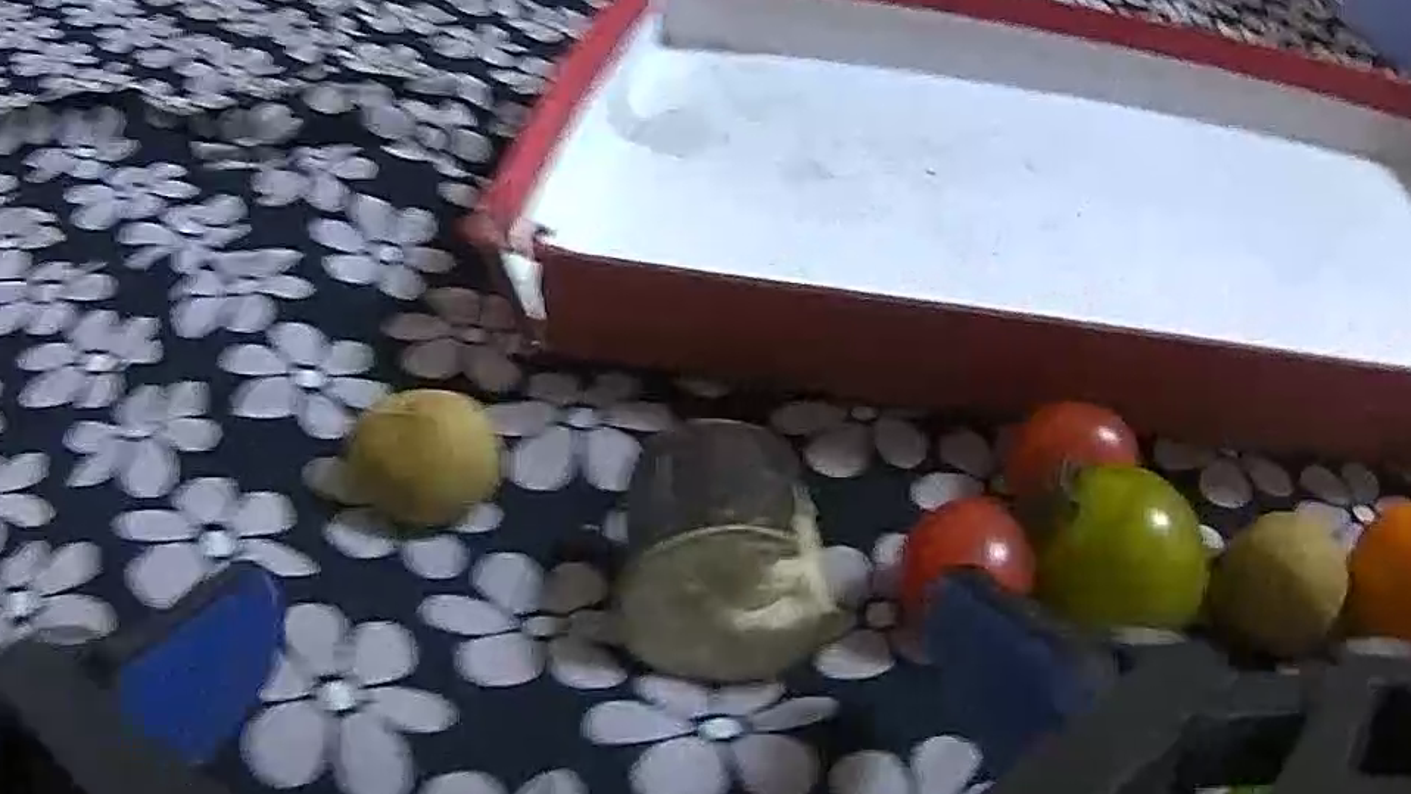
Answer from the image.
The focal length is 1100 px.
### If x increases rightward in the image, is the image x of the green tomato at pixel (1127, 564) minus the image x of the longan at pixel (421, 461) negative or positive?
Positive

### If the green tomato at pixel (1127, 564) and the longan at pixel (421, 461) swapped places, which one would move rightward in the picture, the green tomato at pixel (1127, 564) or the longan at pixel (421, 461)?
The longan

